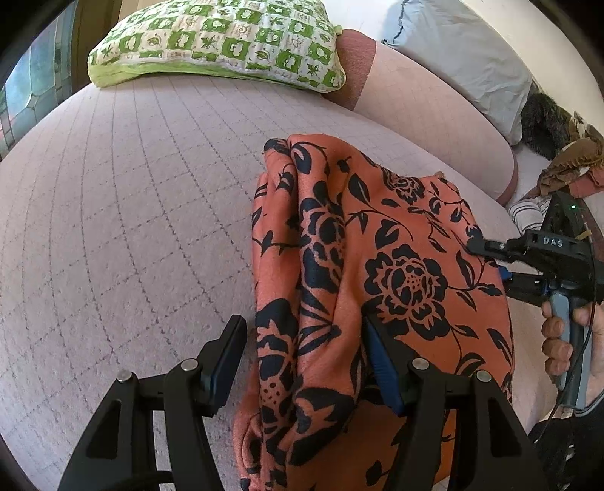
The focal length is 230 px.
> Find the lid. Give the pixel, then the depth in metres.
I don't see any lid in this image.
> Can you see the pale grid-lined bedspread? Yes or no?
yes
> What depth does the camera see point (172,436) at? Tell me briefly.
About 0.042 m from the camera.
